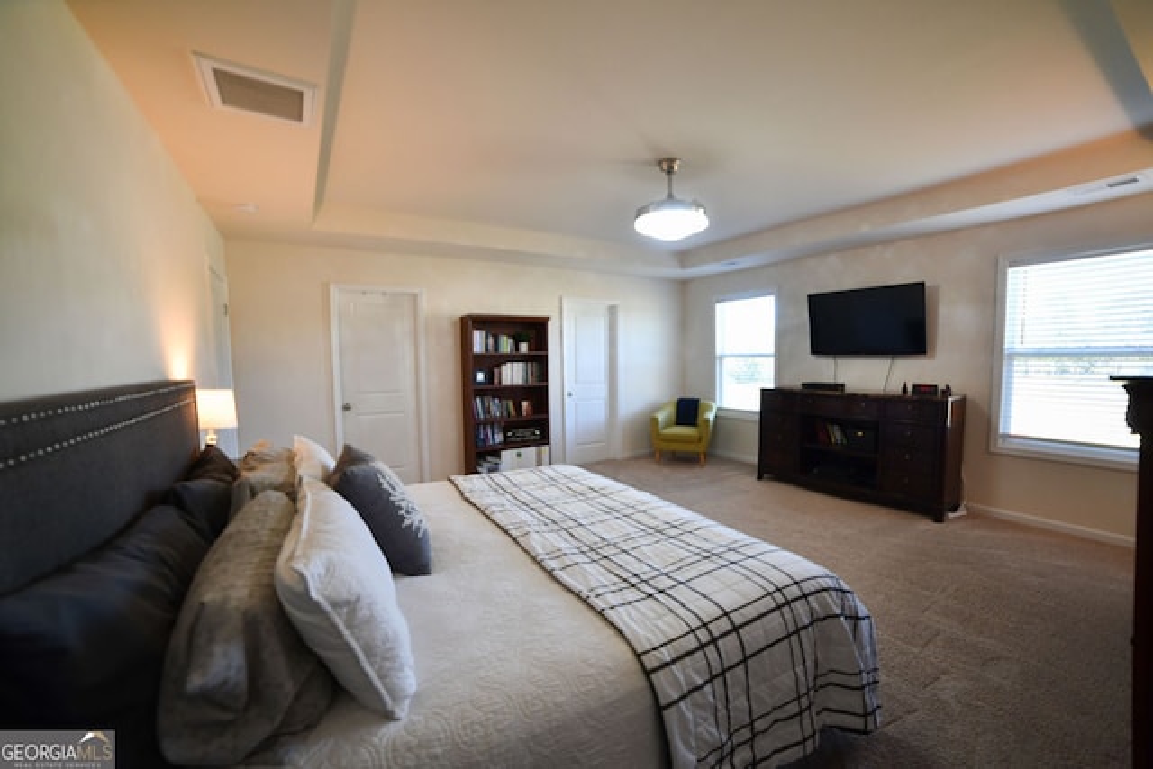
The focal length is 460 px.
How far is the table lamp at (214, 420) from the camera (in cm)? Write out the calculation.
Edges: (215, 388), (215, 445)
True size ≈ 30.8 cm
Apparent size = 445 - 388 = 57 px
Depth = focal length * true size / apparent size = 460 * 30.8 / 57 = 248.6 cm
